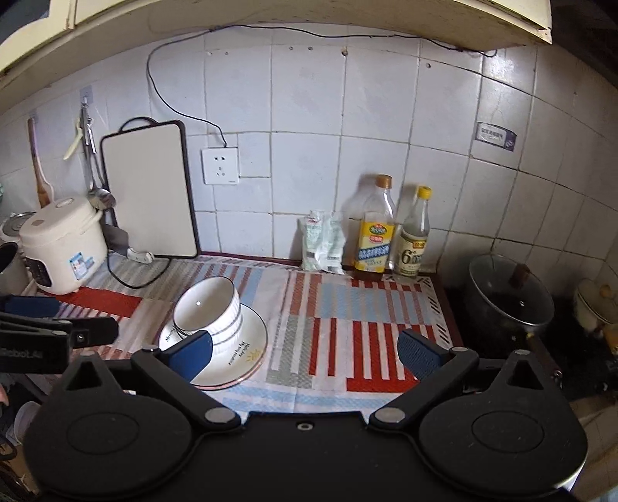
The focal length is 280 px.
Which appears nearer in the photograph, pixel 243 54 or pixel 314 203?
pixel 243 54

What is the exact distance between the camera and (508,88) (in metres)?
0.42

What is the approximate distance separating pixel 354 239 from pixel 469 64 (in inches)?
20.13

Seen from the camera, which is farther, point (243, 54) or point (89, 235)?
point (89, 235)

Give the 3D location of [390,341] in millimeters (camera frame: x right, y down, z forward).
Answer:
(174, 150, 548)

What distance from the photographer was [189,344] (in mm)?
111

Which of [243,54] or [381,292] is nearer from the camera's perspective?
[243,54]

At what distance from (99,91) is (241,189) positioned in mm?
498

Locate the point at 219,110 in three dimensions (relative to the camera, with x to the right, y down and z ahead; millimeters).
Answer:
(-186, -345, 544)

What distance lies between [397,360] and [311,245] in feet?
1.09

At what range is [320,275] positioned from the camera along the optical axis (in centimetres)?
71.0

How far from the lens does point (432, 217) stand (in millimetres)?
649

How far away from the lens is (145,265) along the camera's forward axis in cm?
71.6

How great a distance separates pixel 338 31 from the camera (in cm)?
42.4

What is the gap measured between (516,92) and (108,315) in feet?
3.57

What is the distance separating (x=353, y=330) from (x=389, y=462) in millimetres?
544

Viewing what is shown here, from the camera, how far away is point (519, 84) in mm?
410

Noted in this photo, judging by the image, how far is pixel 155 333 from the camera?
539 mm

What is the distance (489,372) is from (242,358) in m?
0.45

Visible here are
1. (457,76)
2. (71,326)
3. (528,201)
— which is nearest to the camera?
(71,326)

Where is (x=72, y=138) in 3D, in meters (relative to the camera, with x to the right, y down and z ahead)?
(-0.674, -0.377, 0.569)

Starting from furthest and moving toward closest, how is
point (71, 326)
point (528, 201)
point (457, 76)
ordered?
point (528, 201) > point (457, 76) > point (71, 326)

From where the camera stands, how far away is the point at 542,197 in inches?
21.93
